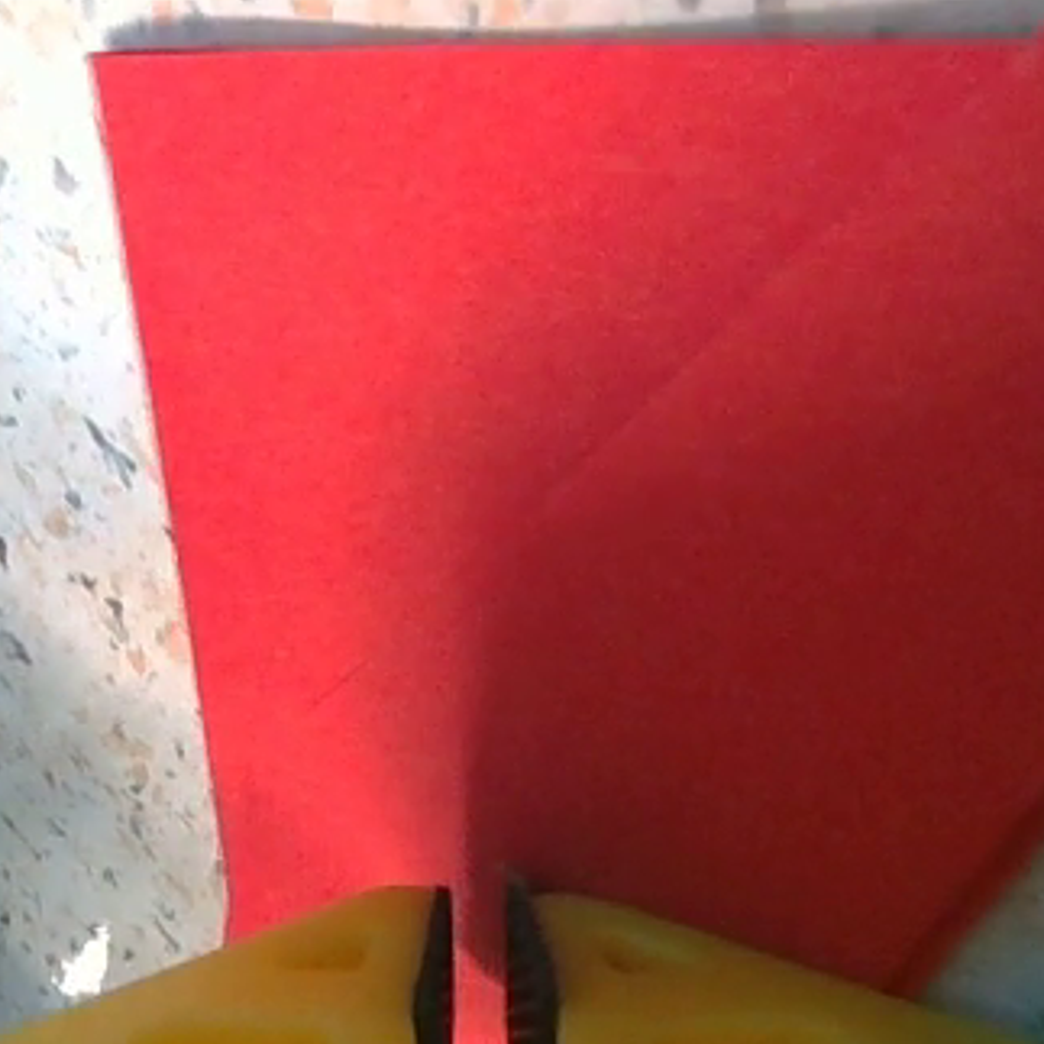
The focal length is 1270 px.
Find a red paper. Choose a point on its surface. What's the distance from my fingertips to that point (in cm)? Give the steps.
Where the fingertips would meet: at (485, 948), depth ≈ 9.3 cm
Red paper: at (803, 657), depth ≈ 6.8 cm
Ahead = object depth − fingertip depth = 6.8 − 9.3 = -2.5 cm
Right of the fingertips ≈ 1.7 cm
Down from the fingertips ≈ -2.5 cm
Total distance = √(ahead² + right² + down²) = √((-2.5)² + 1.7² + (-2.5)²) = 3.9 cm
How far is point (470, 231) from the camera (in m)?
0.07
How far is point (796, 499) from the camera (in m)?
0.07
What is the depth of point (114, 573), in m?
0.11
